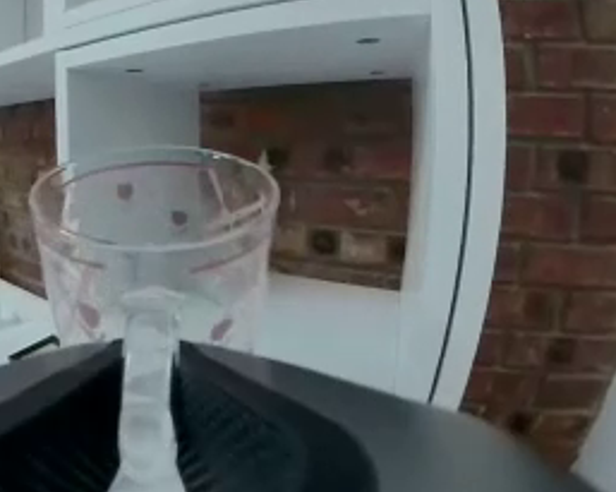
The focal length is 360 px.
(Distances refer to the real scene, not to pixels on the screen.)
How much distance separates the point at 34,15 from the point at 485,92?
0.749 m

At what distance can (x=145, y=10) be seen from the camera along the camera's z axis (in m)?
0.190

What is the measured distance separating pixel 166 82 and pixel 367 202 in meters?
0.306

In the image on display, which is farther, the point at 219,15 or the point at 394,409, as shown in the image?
the point at 219,15

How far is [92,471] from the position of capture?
0.079m

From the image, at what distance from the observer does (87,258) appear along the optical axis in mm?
95

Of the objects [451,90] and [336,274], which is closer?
[451,90]

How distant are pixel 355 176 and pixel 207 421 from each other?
0.446 meters

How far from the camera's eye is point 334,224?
533 mm

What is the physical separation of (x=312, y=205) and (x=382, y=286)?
148 millimetres

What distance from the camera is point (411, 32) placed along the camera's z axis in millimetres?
198

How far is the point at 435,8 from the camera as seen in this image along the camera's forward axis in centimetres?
16.5

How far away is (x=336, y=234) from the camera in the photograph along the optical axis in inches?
21.06

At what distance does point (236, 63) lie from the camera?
0.873 feet

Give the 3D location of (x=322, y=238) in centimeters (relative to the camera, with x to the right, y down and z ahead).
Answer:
(2.0, -1.0, 54.1)

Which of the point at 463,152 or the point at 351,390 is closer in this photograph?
the point at 351,390

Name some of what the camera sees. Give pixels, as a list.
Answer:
- cup (154, 234)

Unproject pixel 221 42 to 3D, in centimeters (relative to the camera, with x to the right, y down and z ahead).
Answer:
(-4.6, -12.4, 19.8)
